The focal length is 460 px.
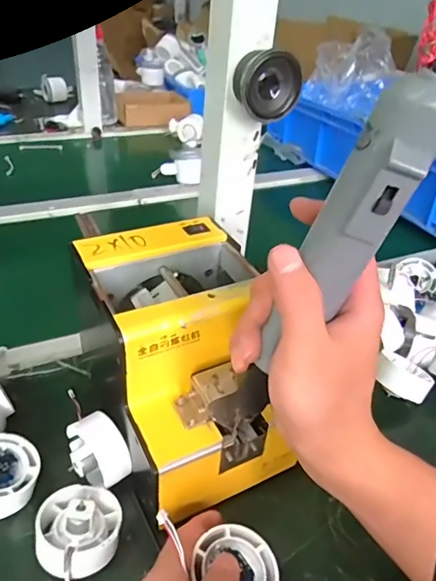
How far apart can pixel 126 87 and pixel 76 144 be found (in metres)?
0.247

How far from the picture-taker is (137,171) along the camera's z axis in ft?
3.872

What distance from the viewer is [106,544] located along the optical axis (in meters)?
0.303

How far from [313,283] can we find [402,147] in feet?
0.236

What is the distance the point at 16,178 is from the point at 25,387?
69.7 centimetres

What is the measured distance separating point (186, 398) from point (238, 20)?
0.287m

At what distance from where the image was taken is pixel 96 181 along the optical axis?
1.117 meters

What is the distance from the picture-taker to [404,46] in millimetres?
2239

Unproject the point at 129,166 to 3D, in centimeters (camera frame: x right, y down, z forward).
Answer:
(-22.5, -31.5, 117.5)

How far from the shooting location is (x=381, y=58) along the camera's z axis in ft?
3.354

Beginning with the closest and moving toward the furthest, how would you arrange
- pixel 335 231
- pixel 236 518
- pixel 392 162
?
1. pixel 392 162
2. pixel 335 231
3. pixel 236 518

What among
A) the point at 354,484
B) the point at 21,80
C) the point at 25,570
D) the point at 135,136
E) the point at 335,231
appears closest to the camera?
the point at 335,231

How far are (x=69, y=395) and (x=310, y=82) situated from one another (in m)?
0.899

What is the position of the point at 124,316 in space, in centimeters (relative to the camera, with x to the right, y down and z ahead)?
(-6.1, 1.7, 30.0)

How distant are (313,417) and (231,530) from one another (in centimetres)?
11.9

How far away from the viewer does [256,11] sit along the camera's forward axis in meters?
0.356

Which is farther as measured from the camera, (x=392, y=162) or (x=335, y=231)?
(x=335, y=231)

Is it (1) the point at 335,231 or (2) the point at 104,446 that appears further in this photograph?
(2) the point at 104,446

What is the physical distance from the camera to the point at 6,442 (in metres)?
0.348

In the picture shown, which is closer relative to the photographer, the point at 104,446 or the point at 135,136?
the point at 104,446

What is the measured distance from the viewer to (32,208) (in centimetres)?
72.3

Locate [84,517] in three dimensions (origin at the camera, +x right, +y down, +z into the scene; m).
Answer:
(-0.088, 0.149, 0.304)

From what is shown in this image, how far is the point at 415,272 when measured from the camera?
0.580 meters
